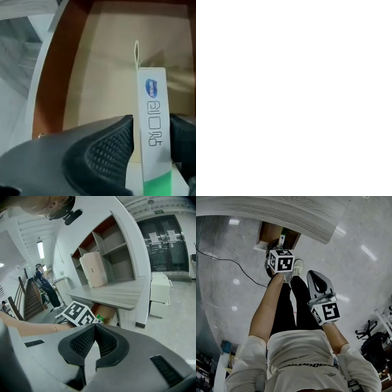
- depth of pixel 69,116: 18.2 centimeters
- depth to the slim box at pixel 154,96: 8.7 centimeters
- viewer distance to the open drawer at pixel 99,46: 17.0 centimeters
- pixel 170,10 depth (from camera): 13.4 centimeters
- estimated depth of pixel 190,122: 6.7 centimeters
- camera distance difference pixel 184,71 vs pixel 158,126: 4.0 centimeters
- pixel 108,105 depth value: 16.2 centimeters
